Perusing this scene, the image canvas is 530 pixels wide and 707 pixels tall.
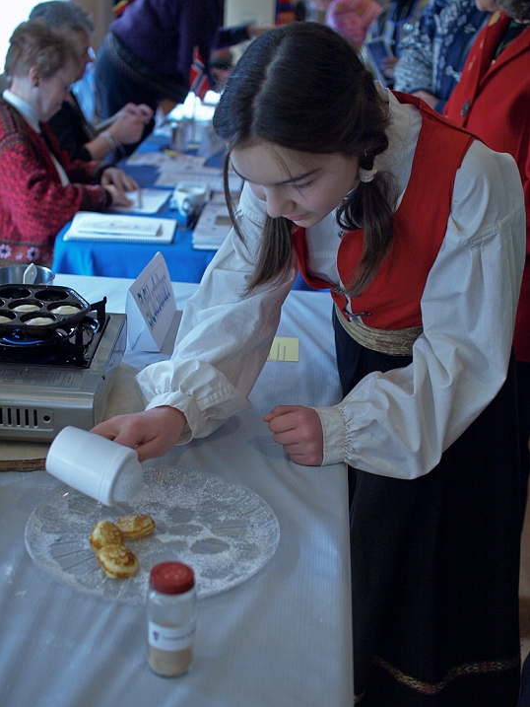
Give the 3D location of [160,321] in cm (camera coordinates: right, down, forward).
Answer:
(-20, -6, 125)

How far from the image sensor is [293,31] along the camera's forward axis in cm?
77

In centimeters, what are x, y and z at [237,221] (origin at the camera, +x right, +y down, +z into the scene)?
(-4, -21, 105)

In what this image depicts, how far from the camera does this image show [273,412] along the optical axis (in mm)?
937

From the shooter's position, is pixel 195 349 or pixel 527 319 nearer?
pixel 195 349

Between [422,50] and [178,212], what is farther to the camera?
[422,50]

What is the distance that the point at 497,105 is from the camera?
1612 mm

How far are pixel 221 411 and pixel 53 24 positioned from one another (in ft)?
7.29

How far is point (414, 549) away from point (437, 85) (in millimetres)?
2343

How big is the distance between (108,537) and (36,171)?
5.26ft

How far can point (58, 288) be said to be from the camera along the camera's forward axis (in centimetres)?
106

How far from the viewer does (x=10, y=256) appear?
83.1 inches

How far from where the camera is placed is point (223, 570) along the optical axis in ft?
2.33

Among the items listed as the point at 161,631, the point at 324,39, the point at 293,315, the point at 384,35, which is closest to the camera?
the point at 161,631

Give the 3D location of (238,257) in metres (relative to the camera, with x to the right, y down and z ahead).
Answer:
(-0.04, -0.15, 1.07)

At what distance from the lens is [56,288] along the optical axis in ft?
3.49

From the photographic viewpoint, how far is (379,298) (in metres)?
0.99

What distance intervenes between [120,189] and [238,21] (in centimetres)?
124

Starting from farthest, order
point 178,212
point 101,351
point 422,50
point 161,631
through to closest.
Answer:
1. point 422,50
2. point 178,212
3. point 101,351
4. point 161,631

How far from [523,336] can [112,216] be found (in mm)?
1215

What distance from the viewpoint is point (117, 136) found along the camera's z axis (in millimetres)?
2882

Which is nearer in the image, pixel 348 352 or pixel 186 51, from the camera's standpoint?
pixel 348 352

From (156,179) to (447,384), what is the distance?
77.5 inches
